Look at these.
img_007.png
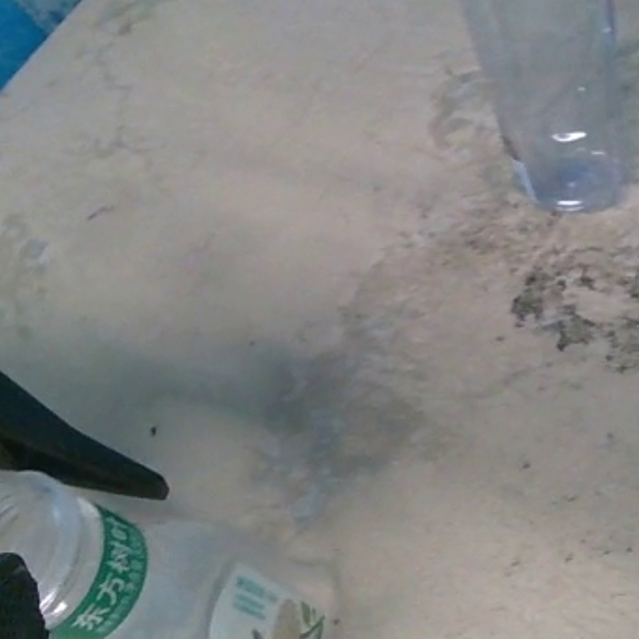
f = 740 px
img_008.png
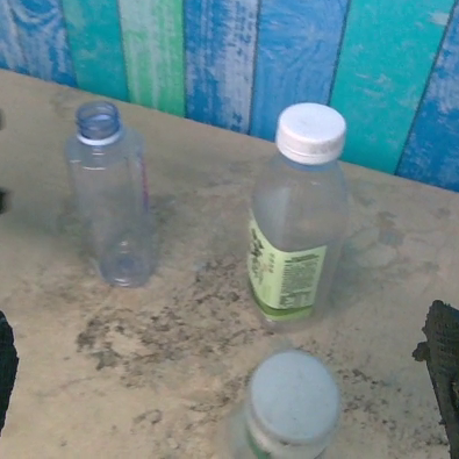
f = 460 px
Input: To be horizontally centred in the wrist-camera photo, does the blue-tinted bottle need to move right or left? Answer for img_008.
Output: right
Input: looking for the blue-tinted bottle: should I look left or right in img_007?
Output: right
